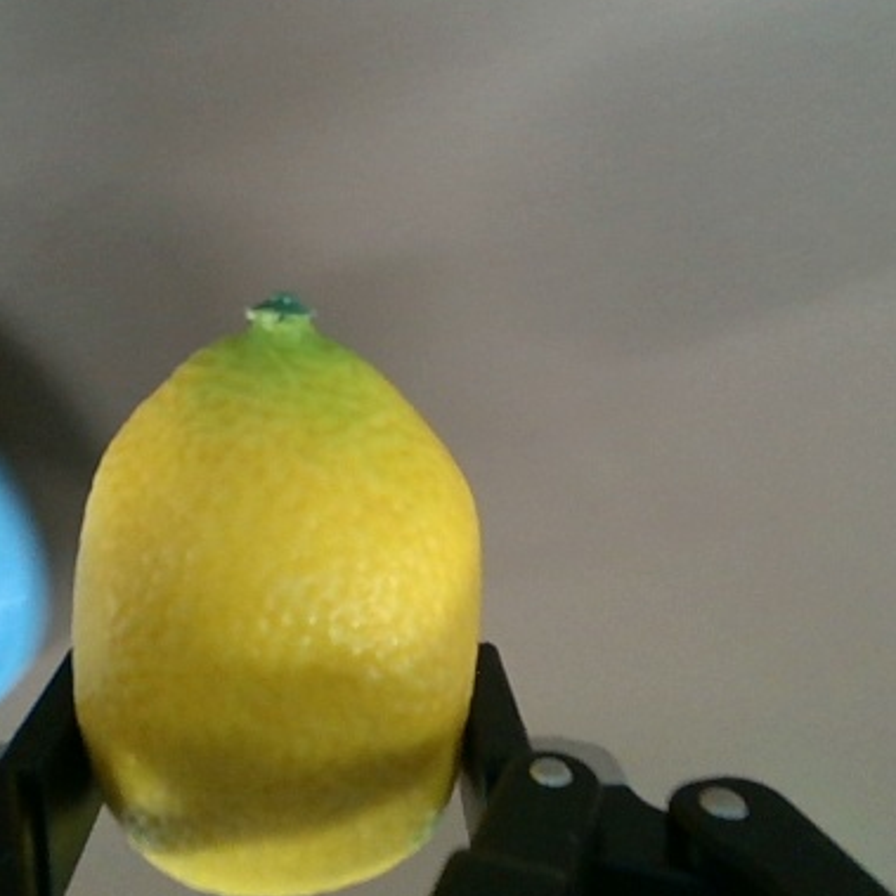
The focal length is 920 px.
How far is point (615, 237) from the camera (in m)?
0.250
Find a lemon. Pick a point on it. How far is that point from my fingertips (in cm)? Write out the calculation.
Where the fingertips would meet: pixel (283, 679), depth ≈ 16.4 cm
Lemon: pixel (277, 625), depth ≈ 12.1 cm
Ahead = object depth - fingertip depth = 12.1 - 16.4 = -4.3 cm
Right of the fingertips ≈ 0.2 cm
Down from the fingertips ≈ -2.3 cm
Total distance = √(ahead² + right² + down²) = √((-4.3)² + 0.2² + (-2.3)²) = 4.9 cm
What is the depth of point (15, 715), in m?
0.368
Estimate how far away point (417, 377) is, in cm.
27.7
